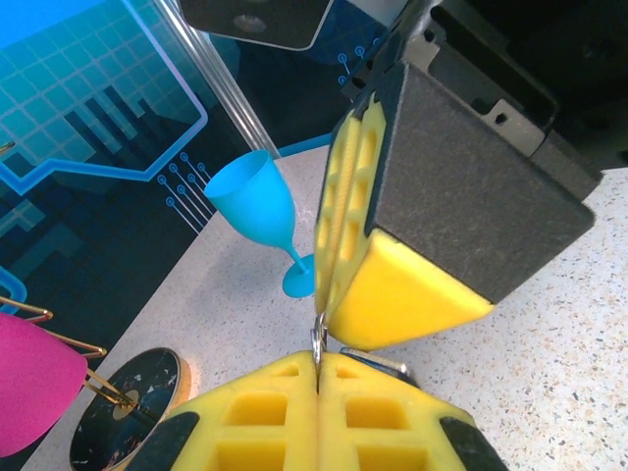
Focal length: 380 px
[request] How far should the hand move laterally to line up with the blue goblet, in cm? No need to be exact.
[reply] left 7
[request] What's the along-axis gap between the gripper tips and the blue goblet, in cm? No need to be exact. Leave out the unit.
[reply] 29
